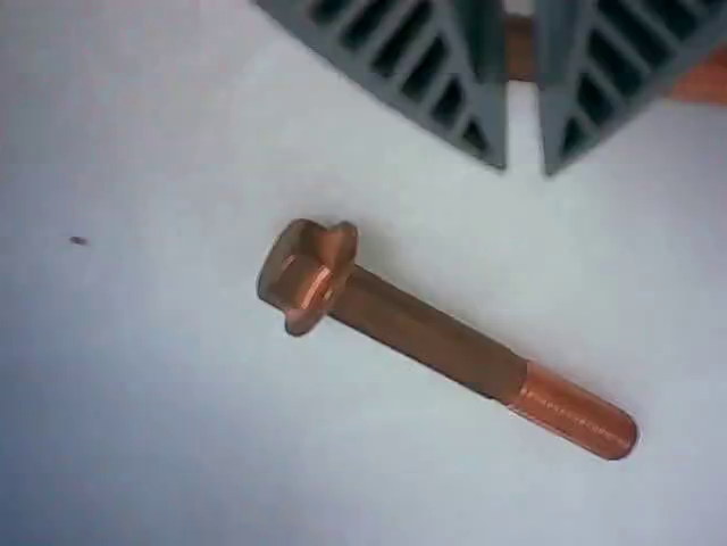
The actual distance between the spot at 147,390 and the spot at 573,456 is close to 134 millimeters.
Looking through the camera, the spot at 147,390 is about 166 millimeters away.
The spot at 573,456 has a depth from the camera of 158 millimeters.
